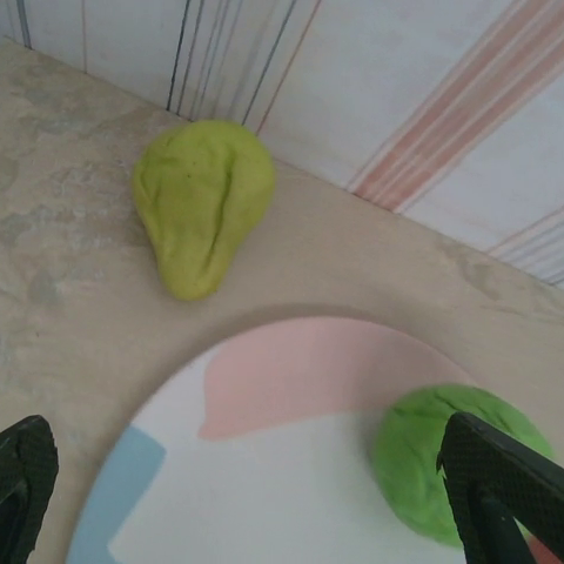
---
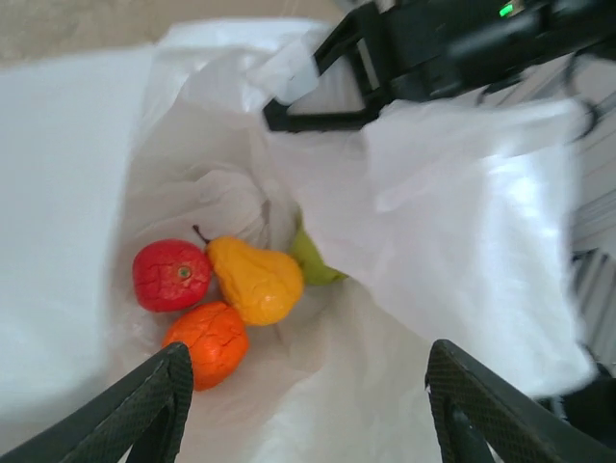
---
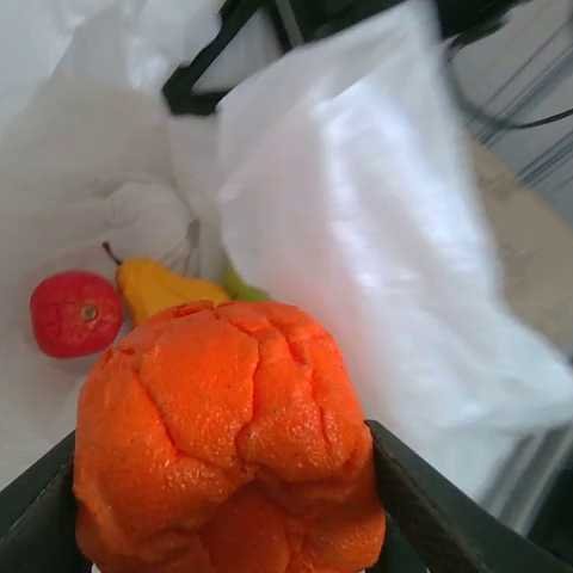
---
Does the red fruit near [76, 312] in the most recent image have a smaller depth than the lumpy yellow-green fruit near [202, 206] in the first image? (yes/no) no
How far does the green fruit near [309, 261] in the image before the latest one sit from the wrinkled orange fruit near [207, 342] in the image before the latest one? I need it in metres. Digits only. 0.122
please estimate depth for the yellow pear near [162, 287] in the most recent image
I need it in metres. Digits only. 0.308
